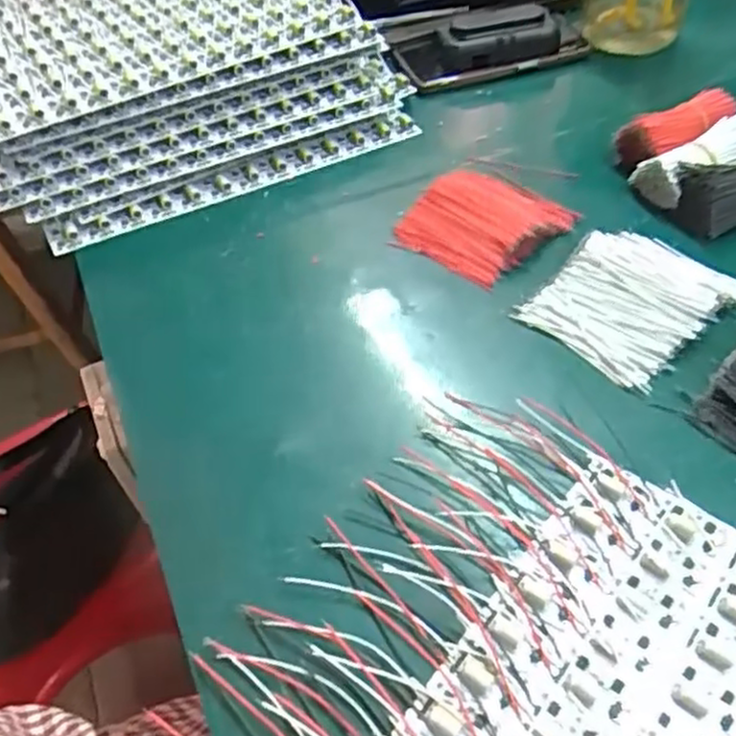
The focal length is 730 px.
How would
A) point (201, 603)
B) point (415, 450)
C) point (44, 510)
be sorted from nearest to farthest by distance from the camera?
point (201, 603), point (415, 450), point (44, 510)

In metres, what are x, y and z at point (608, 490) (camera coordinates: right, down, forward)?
(0.116, 0.059, 0.352)

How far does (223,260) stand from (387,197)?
0.410ft

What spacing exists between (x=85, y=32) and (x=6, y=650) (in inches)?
20.90

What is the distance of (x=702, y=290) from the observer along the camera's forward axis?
1.366 ft

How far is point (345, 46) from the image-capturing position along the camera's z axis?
22.14 inches

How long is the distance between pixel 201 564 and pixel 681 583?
214 millimetres

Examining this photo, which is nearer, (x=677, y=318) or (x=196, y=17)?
(x=677, y=318)

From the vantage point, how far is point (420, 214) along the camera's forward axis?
0.496 meters

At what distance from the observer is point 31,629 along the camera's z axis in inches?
26.28

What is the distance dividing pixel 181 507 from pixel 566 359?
0.223 meters

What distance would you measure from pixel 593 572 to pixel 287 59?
42.7cm

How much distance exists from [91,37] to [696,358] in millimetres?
505

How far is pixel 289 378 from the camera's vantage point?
16.48 inches

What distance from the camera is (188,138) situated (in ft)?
1.752

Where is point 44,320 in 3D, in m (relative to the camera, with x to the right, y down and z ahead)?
(-0.516, -0.077, 1.174)

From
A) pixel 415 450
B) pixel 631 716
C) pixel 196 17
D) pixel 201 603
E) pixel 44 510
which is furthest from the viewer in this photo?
pixel 44 510

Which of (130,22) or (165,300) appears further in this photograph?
(130,22)

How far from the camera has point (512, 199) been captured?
0.488m

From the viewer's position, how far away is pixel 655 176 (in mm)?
486

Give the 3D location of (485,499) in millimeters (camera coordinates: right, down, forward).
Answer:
(57, 64, 358)

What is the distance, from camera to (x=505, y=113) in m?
0.599

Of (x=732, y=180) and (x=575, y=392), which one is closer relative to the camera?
(x=575, y=392)
